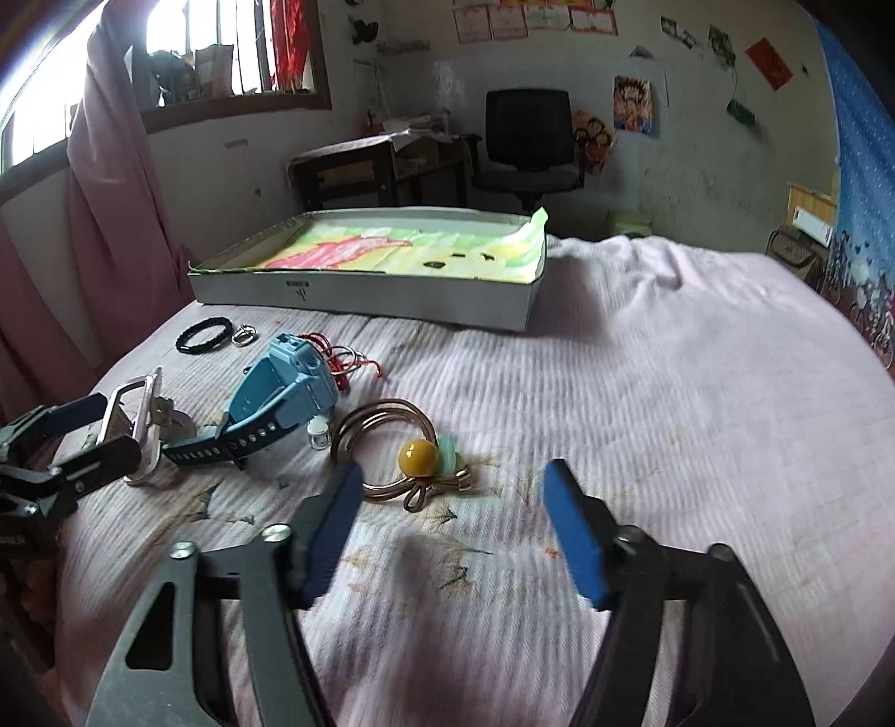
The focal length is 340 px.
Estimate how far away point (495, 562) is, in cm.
10.8
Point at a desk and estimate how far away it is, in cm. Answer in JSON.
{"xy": [358, 168], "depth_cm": 94.1}
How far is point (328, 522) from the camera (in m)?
0.08
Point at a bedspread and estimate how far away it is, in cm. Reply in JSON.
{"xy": [672, 392], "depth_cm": 19.0}
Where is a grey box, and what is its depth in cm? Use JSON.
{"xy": [364, 297], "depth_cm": 24.8}
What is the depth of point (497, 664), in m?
0.08
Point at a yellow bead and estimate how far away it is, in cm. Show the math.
Position in the image: (417, 456)
Edges: (397, 458), (439, 458)
Apparent size = 439 - 397 = 42 px
Actual size: about 1.7 cm
Depth = focal length * actual size / apparent size = 340 * 1.7 / 42 = 13.8 cm
